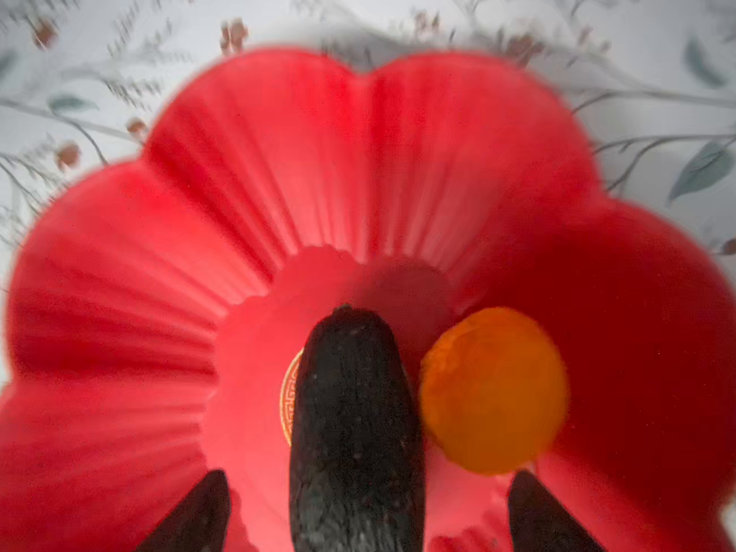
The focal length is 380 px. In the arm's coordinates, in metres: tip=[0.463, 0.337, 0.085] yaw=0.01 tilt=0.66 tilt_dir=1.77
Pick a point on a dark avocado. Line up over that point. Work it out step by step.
Dark avocado: at (357, 433)
Spot straight below the gripper: (377, 465)
Error right in the picture ≈ -0.006 m
Error up in the picture ≈ 0.008 m
Picture right, in the arm's axes = (cos(yaw), sin(yaw)) = (cos(0.01), sin(0.01)) = (1.000, 0.010)
Picture up, in the arm's axes = (-sin(yaw), cos(yaw)) = (-0.010, 1.000)
Move = error right × picture right + error up × picture up = -0.006 × (1.000, 0.010) + 0.008 × (-0.010, 1.000) = (-0.006, 0.008) m
New position = tip + move = (0.463, 0.337) + (-0.006, 0.008) = (0.457, 0.345) m
Distance to move = √((-0.006)² + 0.008²) = 0.010 m
Already lined up (within 0.02 m)? 0.010 < 0.02, so yes
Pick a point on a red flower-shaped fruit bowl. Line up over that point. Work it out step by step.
Red flower-shaped fruit bowl: at (402, 190)
Spot straight below the gripper: (377, 465)
Error right in the picture ≈ 0.009 m
Error up in the picture ≈ 0.093 m
Picture right, in the arm's axes = (cos(yaw), sin(yaw)) = (cos(0.01), sin(0.01)) = (1.000, 0.010)
Picture up, in the arm's axes = (-sin(yaw), cos(yaw)) = (-0.010, 1.000)
Move = error right × picture right + error up × picture up = 0.009 × (1.000, 0.010) + 0.093 × (-0.010, 1.000) = (0.008, 0.093) m
New position = tip + move = (0.463, 0.337) + (0.008, 0.093) = (0.471, 0.430) m
Distance to move = √(0.008² + 0.093²) = 0.093 m
Already lined up (within 0.02 m)? 0.093 ≥ 0.02, so no
